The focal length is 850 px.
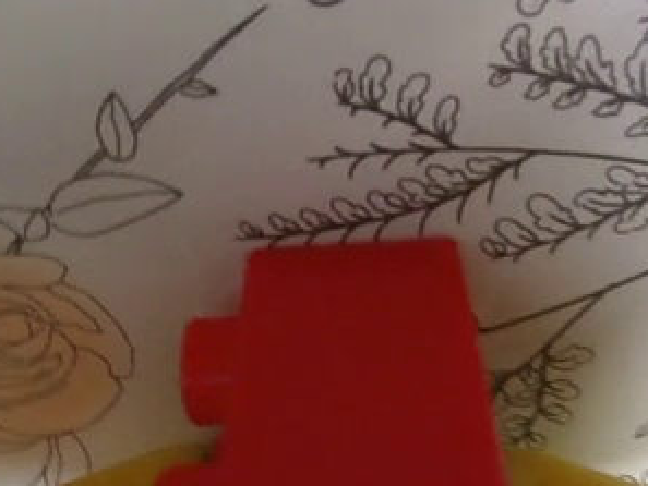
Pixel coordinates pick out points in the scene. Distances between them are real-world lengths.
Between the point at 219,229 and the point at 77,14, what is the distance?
0.023 metres

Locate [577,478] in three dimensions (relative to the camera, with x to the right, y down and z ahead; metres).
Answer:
(0.024, 0.022, 0.081)

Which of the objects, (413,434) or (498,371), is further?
(498,371)

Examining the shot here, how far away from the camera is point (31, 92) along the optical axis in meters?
0.068

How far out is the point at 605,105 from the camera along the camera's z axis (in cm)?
6.9

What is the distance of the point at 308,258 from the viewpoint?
2.98 inches

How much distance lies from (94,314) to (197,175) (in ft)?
0.064

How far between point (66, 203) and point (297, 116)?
2.2 centimetres

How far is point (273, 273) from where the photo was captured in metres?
0.074

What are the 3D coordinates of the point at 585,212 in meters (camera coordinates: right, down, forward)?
(0.023, -0.003, 0.075)

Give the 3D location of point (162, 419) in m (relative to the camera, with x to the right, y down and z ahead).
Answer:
(-0.017, 0.019, 0.092)

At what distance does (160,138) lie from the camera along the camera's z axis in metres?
0.070

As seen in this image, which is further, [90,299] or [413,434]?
[90,299]

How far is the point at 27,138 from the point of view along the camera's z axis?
7.0cm

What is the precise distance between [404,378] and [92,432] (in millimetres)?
43

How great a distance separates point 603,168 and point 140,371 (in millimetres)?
49

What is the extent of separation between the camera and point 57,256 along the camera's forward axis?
0.256ft

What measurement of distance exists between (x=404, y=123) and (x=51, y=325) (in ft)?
0.131

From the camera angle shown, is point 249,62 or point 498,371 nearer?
point 249,62

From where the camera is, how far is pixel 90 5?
0.063 metres

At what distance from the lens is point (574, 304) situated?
3.22 inches
